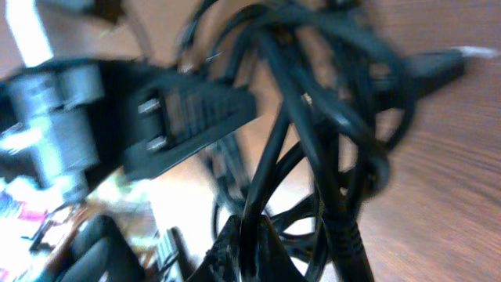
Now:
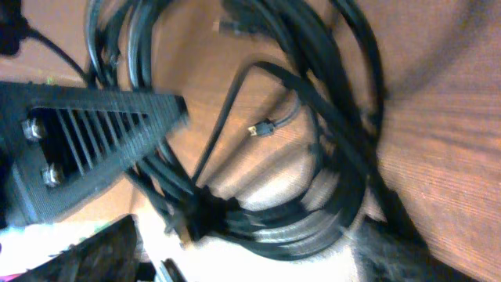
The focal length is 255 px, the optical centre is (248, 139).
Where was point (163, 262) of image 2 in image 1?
[167, 231]
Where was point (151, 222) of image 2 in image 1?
[164, 191]
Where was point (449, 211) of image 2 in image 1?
[467, 259]
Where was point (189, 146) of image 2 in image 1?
hidden
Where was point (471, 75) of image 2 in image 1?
out of view
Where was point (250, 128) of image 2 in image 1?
hidden
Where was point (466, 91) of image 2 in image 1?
out of view
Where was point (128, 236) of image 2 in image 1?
on the gripper
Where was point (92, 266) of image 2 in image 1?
on the gripper
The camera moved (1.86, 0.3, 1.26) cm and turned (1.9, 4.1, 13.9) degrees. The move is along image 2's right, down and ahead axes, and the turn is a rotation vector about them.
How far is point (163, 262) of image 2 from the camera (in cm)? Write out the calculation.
Same point in image 1: (167, 231)
Lens distortion: small
Without the rotation = (167, 231) rotated by (-1.9, -4.1, -13.9) degrees = (172, 263)
Shift in x = 172 - 163 = 9 px, too small to triangulate
Depth by eye ≈ 51.8 cm
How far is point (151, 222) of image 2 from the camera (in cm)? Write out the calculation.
Same point in image 1: (164, 191)
Lens distortion: small
Without the rotation = (164, 191) rotated by (-1.9, -4.1, -13.9) degrees = (159, 223)
Shift in x = 159 - 151 = 8 px, too small to triangulate
Depth by eye ≈ 64.0 cm
